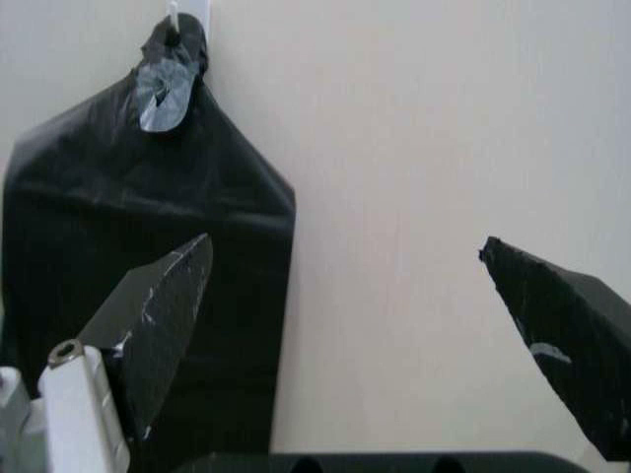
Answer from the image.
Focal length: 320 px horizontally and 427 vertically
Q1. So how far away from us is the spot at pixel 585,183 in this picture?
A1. Approx. 37.8 cm.

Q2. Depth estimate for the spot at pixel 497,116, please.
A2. Approx. 37.4 cm.

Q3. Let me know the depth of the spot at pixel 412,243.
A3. Approx. 39.2 cm.

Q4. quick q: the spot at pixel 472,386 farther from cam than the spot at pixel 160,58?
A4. Yes.

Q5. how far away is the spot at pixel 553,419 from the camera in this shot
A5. Approx. 40.8 cm.

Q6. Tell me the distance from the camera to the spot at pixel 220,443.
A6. Approx. 37.4 cm.

